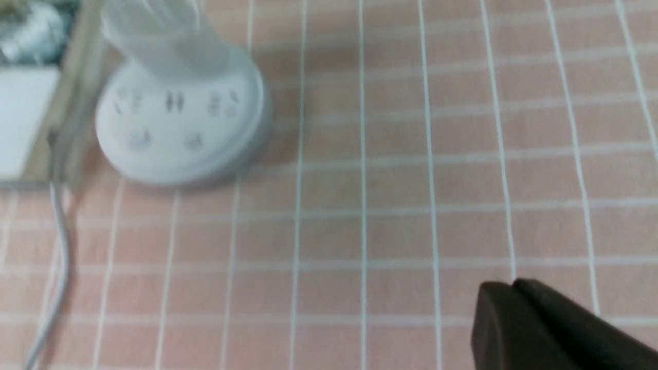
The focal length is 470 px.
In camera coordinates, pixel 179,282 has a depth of 340 millimeters.
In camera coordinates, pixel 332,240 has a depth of 331 millimeters.
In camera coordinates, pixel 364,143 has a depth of 351 millimeters.
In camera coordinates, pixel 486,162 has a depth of 330 millimeters.
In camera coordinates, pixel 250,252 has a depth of 338 millimeters.
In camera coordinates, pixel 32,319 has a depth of 350 millimeters.
